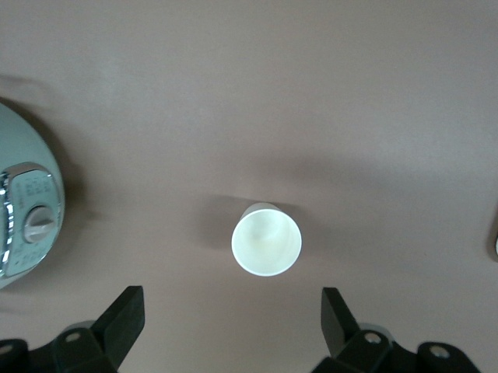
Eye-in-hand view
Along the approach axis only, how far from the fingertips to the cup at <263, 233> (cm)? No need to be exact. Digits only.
25

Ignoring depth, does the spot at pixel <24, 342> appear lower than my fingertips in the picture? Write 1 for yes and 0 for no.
1

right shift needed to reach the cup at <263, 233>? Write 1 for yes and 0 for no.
1

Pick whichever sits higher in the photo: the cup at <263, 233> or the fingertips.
the cup at <263, 233>

